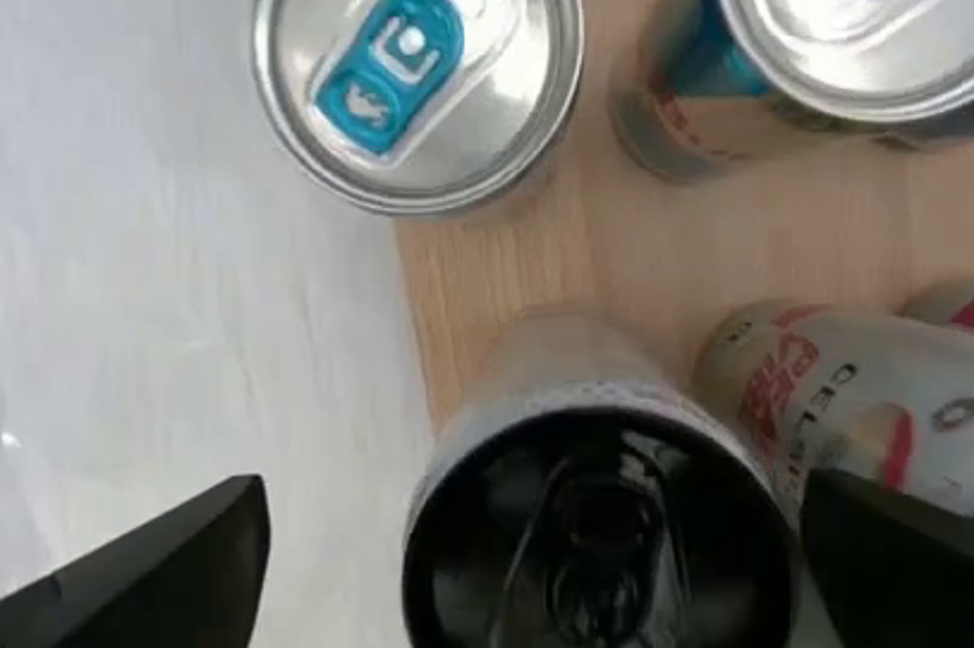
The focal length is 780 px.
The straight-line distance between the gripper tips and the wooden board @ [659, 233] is 15.8 cm.
